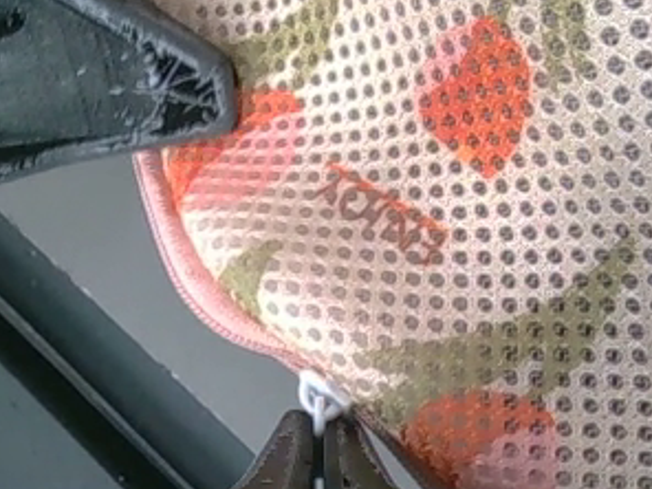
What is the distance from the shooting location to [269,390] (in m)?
0.218

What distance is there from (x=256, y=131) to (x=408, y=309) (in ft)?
0.123

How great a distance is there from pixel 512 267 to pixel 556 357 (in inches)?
0.49

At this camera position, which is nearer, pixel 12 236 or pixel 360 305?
pixel 360 305

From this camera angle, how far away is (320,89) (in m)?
0.126

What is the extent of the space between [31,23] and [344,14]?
0.045 m

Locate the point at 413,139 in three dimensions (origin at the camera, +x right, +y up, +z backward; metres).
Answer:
(0.012, 0.014, -0.116)

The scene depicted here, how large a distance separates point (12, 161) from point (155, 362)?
117 mm

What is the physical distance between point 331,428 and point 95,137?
5.8 centimetres

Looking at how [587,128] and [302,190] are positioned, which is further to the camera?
[302,190]

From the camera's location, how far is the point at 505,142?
108 millimetres

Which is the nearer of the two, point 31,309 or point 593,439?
point 593,439

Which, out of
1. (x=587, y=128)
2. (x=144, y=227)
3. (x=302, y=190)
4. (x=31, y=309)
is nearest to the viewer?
(x=587, y=128)

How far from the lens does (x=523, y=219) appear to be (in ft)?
0.353

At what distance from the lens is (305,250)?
0.401 feet

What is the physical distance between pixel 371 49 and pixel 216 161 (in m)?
0.031

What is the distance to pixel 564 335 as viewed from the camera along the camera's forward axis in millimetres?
106

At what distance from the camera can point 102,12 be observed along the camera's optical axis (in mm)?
127

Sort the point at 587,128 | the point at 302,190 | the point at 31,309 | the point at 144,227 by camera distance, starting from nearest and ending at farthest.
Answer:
the point at 587,128 < the point at 302,190 < the point at 144,227 < the point at 31,309

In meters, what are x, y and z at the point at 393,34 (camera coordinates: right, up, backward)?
(0.009, 0.028, -0.117)

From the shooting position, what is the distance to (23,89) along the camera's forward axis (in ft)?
0.437

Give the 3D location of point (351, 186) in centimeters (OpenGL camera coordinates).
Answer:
(0.4, 0.8, -12.2)

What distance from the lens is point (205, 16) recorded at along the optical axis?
0.138 meters
